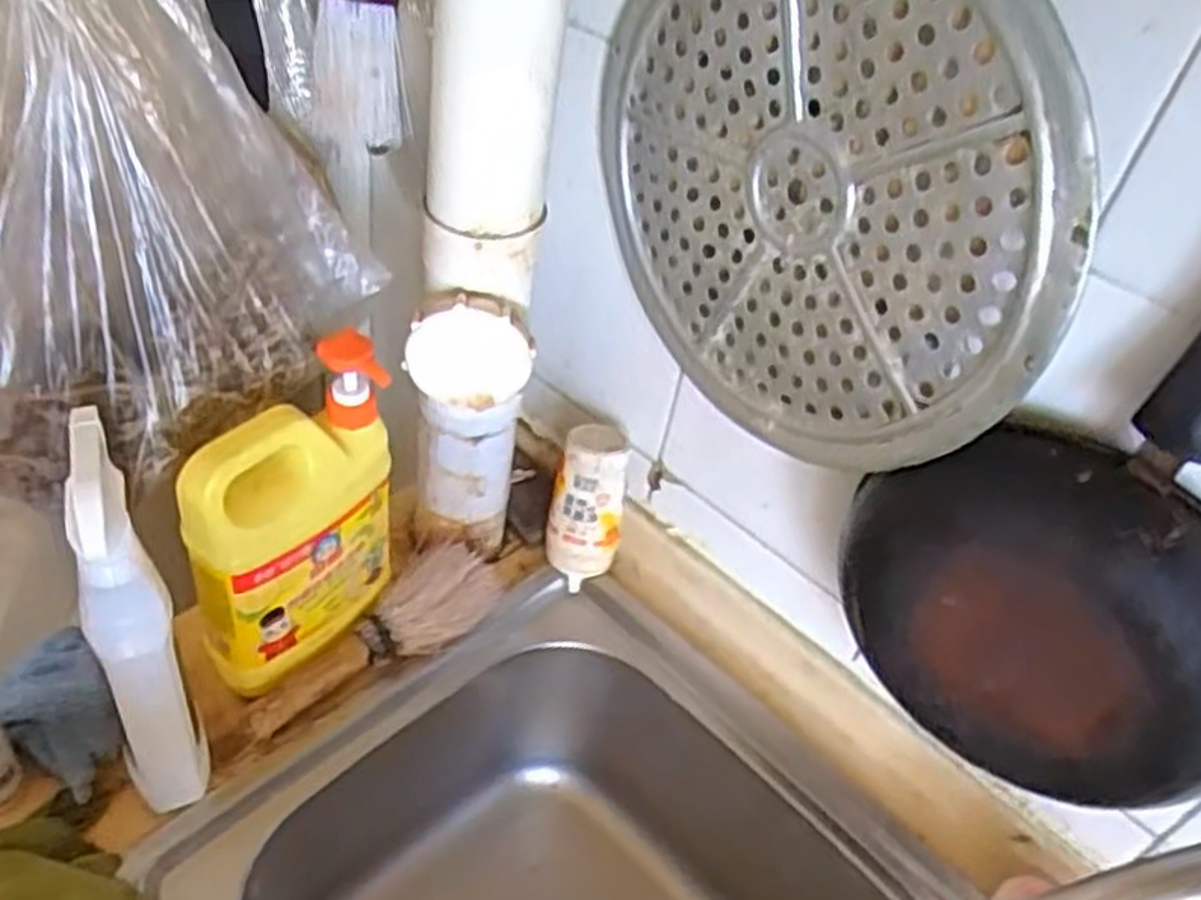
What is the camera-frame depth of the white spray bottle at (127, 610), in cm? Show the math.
Edge pixels: (70, 413), (199, 801)
True span across the view ≈ 24.5 cm
Span in pixels = √((199 − 70)² + (801 − 413)²) = 409 px
Focal length ≈ 1010 px
Distance = focal length × true span / span in pixels = 1010 × 24.5 / 409 = 60.5 cm
